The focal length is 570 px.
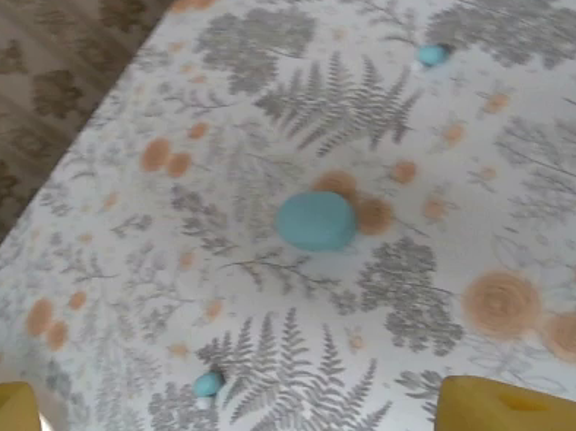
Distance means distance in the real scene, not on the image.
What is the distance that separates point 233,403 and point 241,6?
40.7 cm

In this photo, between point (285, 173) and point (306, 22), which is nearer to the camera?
point (285, 173)

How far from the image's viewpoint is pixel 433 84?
44.3 centimetres

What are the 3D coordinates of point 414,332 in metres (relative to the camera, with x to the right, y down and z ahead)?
(0.079, 0.074, 0.374)

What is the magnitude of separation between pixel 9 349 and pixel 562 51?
22.00 inches

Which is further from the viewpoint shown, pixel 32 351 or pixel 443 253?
pixel 32 351

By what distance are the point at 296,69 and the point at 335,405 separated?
0.295 m

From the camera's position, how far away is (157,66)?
640 millimetres

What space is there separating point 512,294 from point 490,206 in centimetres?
6.0

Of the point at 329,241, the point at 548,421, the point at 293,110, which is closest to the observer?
the point at 548,421

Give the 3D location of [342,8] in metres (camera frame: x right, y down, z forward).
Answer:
(0.050, -0.192, 0.525)

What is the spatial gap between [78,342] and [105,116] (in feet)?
0.888

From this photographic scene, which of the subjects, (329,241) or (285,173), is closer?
(329,241)

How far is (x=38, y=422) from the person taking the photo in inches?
3.65

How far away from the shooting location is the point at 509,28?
0.430 m

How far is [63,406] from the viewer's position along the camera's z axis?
496 millimetres

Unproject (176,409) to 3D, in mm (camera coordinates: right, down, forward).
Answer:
(-86, 149, 438)

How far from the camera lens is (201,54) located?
606 millimetres

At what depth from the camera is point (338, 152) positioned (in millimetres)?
461

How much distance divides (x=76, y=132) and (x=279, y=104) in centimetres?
35.6

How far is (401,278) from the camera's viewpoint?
392 mm

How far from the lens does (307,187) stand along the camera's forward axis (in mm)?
462

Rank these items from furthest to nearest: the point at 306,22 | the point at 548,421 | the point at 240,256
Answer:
the point at 306,22, the point at 240,256, the point at 548,421
